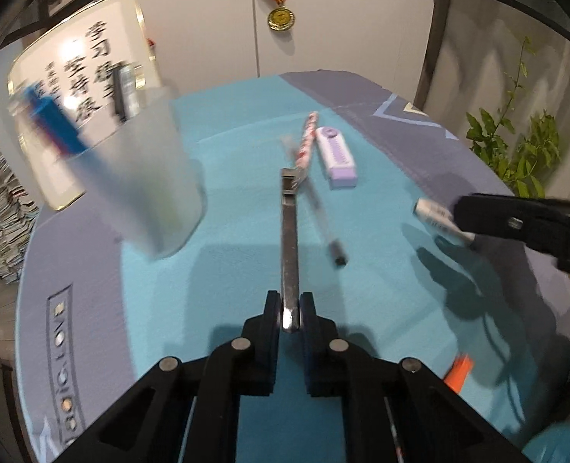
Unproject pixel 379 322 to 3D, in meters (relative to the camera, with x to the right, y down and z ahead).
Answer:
(0.053, 0.051, 0.118)

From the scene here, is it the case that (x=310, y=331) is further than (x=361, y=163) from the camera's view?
No

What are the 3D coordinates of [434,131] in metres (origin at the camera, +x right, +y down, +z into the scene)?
(0.196, -0.134, 0.245)

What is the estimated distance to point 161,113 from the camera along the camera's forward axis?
0.326 ft

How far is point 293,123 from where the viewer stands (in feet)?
0.797

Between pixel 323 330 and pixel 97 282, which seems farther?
pixel 97 282

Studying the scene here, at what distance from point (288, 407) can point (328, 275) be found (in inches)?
3.13

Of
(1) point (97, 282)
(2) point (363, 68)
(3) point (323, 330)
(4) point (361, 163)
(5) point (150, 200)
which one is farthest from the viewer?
(2) point (363, 68)

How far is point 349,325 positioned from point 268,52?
1.934ft

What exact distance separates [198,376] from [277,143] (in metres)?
0.206

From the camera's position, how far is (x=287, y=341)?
0.115 metres

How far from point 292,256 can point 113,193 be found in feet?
0.352

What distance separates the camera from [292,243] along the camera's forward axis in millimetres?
144

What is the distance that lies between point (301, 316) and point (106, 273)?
150mm

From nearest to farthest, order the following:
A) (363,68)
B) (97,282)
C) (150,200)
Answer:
(150,200) < (97,282) < (363,68)

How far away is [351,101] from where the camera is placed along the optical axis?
0.928 ft

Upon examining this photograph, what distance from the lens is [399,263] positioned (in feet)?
0.460

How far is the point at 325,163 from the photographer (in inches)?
7.33

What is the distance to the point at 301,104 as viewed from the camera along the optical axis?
0.902 feet

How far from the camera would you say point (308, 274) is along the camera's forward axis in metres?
0.139

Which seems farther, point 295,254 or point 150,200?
point 295,254

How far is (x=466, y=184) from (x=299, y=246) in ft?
0.626

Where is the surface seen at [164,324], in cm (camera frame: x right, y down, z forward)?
(-7.3, 5.5, 12.1)
